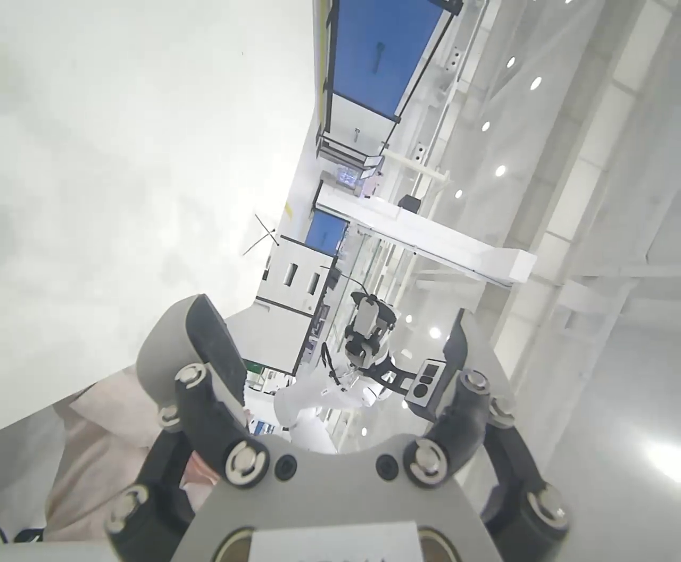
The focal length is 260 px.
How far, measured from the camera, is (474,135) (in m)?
5.283

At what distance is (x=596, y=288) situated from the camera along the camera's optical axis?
3.193 m

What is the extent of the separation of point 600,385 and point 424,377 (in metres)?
4.265

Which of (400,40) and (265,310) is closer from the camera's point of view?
(265,310)

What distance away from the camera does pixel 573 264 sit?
360.7 cm

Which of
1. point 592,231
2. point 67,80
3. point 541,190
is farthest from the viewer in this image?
point 541,190

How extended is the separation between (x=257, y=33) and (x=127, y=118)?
22.0 cm

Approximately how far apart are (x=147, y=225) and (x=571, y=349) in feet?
15.425

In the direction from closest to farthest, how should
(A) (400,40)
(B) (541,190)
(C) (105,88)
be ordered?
(C) (105,88) < (A) (400,40) < (B) (541,190)

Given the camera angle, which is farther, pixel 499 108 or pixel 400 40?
pixel 499 108

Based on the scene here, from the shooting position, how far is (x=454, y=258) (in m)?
4.176

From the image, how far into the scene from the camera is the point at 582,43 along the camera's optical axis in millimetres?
3566

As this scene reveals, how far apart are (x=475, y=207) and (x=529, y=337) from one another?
8.819ft

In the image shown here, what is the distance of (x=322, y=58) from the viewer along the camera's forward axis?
2352 mm

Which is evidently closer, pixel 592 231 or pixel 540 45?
pixel 592 231

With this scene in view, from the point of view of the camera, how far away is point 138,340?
0.850ft

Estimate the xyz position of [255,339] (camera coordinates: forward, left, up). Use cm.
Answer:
(127.5, 43.9, -23.3)

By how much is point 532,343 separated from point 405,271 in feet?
9.091

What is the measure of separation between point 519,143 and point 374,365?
589.7cm

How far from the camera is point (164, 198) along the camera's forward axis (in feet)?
0.746

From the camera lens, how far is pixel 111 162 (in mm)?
164

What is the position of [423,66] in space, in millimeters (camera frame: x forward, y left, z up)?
(2131, -771, 2074)

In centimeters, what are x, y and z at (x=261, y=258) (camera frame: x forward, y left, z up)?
(62.9, 20.1, 10.0)
